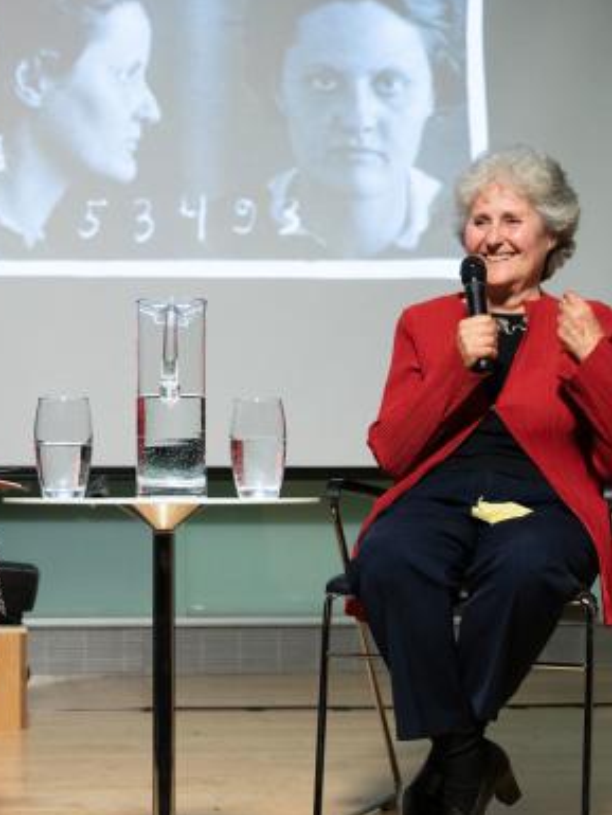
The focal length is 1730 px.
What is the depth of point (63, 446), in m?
2.182
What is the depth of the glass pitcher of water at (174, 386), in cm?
216.4
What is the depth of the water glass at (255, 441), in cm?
215.6
